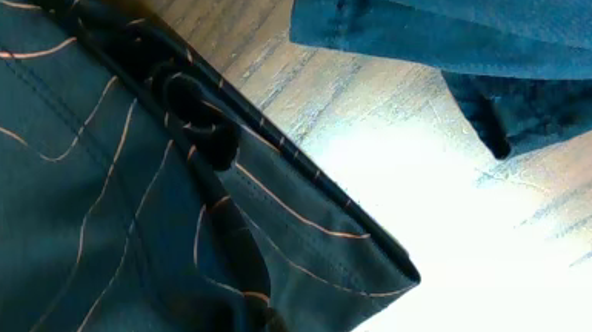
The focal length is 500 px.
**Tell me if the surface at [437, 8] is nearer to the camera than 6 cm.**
nope

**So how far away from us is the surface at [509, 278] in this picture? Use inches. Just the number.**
7.6

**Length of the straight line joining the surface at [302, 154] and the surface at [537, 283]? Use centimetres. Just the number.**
10.3

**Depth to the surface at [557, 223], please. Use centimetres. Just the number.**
18.3

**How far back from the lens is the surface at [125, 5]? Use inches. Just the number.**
5.6

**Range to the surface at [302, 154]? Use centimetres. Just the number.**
16.6

